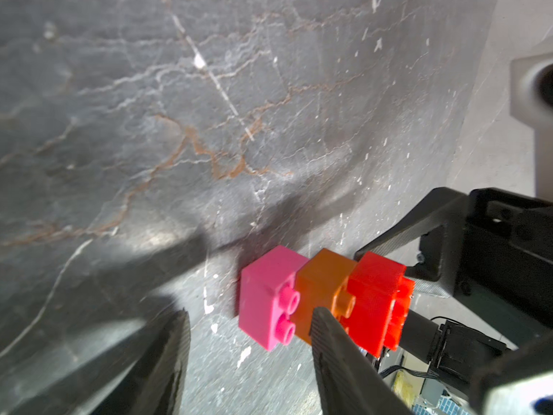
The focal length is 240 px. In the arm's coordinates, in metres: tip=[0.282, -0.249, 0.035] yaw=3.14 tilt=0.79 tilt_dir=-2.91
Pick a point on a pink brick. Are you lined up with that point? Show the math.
Pink brick: at (269, 299)
Where the gripper would land, going straight down: (220, 298)
Gap right in the image ≈ 0.010 m
Gap up in the image ≈ 0.007 m
Image right, in the arm's axes = (cos(yaw), sin(yaw)) = (cos(3.14), sin(3.14)) = (-1.000, 0.002)
Image up, in the arm's axes = (-sin(yaw), cos(yaw)) = (-0.002, -1.000)
Move = gap right × image right + gap up × image up = 0.010 × (-1.000, 0.002) + 0.007 × (-0.002, -1.000) = (-0.010, -0.007) m
Goal = tip + move = (0.282, -0.249) + (-0.010, -0.007) = (0.272, -0.256) m
Distance to move = √((-0.010)² + (-0.007)²) = 0.012 m
Lined up (within 0.02 m)? 0.012 < 0.02, so yes
